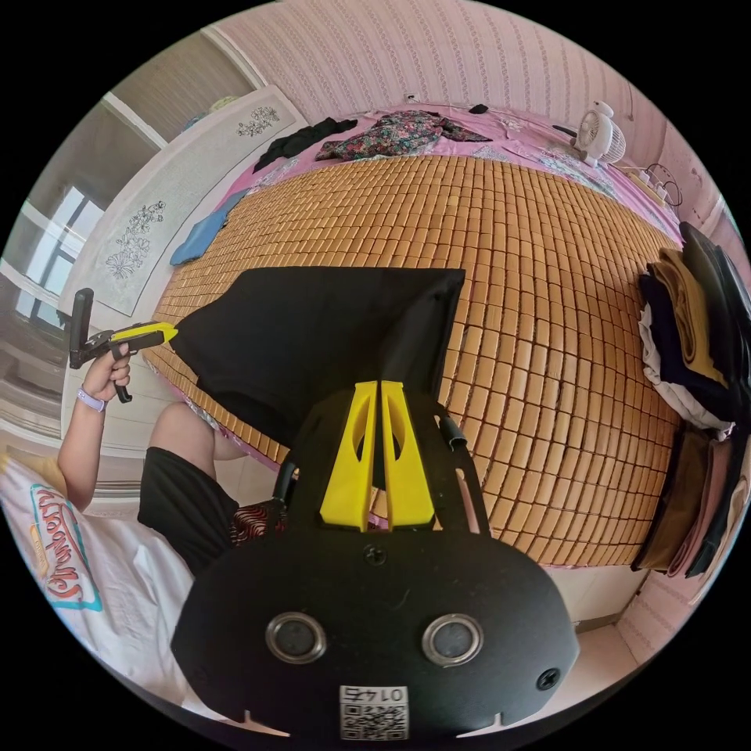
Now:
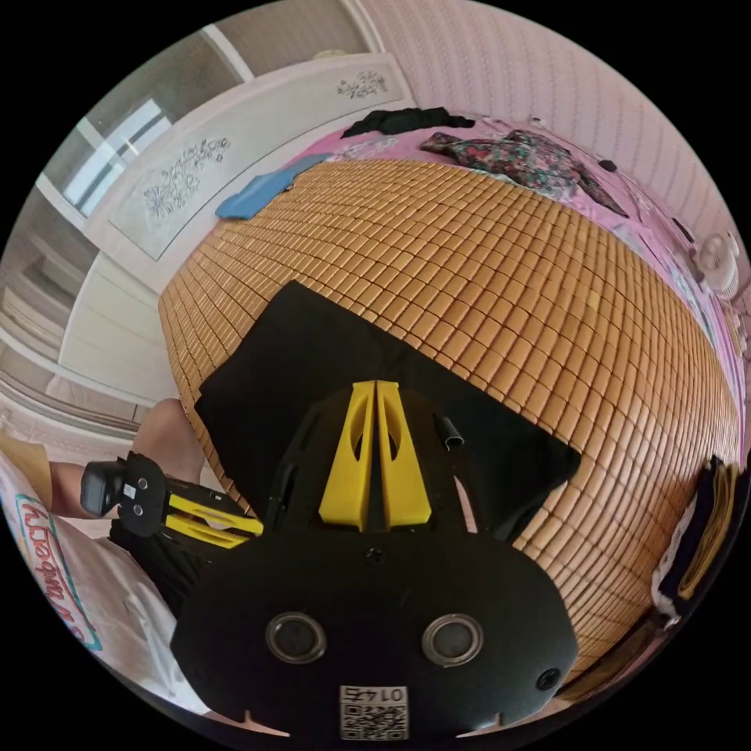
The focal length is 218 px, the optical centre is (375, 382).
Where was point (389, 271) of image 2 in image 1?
[310, 242]
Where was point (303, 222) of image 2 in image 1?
[244, 240]
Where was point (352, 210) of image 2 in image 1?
[276, 219]
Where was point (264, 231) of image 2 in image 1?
[217, 258]
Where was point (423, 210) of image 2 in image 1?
[324, 200]
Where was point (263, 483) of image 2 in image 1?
[258, 400]
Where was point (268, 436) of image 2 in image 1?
[255, 366]
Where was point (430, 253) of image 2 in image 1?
[333, 222]
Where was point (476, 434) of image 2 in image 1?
[385, 296]
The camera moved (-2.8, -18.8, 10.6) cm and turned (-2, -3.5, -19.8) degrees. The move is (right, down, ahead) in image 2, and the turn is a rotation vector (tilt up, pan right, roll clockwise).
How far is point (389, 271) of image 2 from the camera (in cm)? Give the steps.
Same point in image 1: (310, 242)
Lens distortion: too large to triangulate
Estimated depth ≈ 31.7 cm
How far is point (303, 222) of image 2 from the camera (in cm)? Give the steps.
Same point in image 1: (244, 240)
Lens distortion: too large to triangulate
Estimated depth ≈ 42.9 cm
